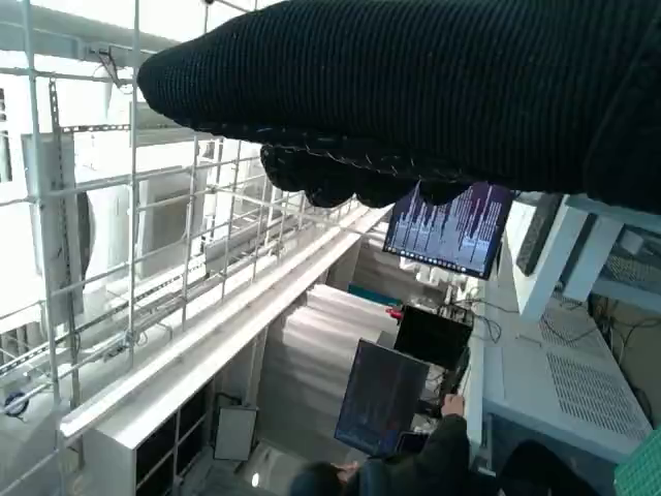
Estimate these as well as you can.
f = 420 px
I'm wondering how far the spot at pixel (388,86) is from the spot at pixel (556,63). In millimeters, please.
23 millimeters.

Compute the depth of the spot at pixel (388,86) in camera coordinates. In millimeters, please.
63 millimeters.

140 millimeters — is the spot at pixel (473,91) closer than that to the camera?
Yes.

